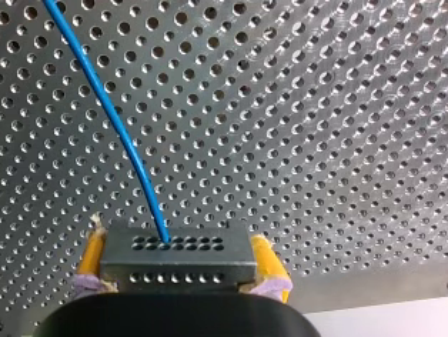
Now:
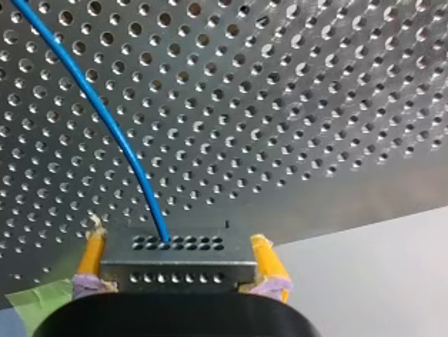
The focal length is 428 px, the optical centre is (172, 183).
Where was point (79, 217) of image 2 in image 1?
hidden
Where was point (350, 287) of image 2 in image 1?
out of view
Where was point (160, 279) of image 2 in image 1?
moved
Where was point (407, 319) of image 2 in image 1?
out of view
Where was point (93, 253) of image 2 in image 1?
on the gripper
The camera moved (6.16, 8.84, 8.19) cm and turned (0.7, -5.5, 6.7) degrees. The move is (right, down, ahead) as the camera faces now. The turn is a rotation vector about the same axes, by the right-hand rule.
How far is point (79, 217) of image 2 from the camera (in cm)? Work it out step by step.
In image 1: hidden, so can't triangulate
Depth ≈ 37.1 cm
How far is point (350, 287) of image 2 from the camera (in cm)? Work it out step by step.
In image 1: out of view, so can't triangulate
Depth ≈ 43.3 cm
